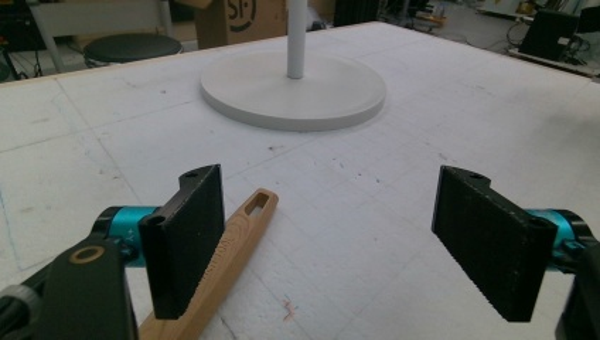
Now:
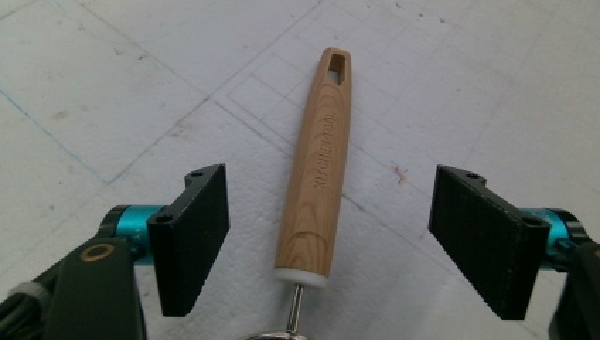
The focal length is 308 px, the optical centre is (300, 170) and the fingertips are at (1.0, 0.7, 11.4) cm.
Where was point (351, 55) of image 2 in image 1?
[279, 197]
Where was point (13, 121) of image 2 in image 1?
out of view
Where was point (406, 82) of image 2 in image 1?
[327, 226]
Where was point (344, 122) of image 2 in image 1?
[240, 248]
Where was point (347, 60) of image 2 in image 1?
[271, 199]
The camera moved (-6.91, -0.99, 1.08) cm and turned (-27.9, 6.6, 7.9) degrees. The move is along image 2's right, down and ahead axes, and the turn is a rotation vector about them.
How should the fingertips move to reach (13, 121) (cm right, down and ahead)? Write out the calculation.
Same point in image 1: out of view, so can't triangulate
Depth by eye ≈ 14.8 cm
Right of the camera = (x - centre x) × depth / focal length = (13 - 300) × 14.8 / 308 = -13.8 cm
Down from the camera = (y - centre y) × depth / focal length = (121 - 170) × 14.8 / 308 = -2.4 cm
From the fingertips = (right, down, depth) - fingertips = (-13.8, -2.4, 14.8) - (1.0, 0.7, 11.4) = (-14.8, -3.1, 3.4) cm
Between the fingers? no
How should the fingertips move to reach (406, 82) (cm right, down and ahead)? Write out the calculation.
Same point in image 1: (327, 226)
Lens distortion: small
Without the rotation = (327, 226) rotated by (27.9, -6.6, -7.9) degrees = (288, 71)
Parallax in x = 288 - 406 = -118 px
Pixels from centre = 288 - 300 = -12 px
Depth = (focal length × move right - pixels from centre × move ahead) / parallax = (308 × (-6.91) - (-12) × 1.08) / (-118) = (-2128.28 - (-12.96)) / (-118) = -2115.32 / (-118) = 17.9 cm
Right of the camera = (x - centre x) × depth / focal length = (406 - 300) × 17.9 / 308 = 6.2 cm
Down from the camera = (y - centre y) × depth / focal length = (82 - 170) × 17.9 / 308 = -5.1 cm
From the fingertips = (right, down, depth) - fingertips = (6.2, -5.1, 17.9) - (1.0, 0.7, 11.4) = (5.2, -5.8, 6.5) cm
Between the fingers? no
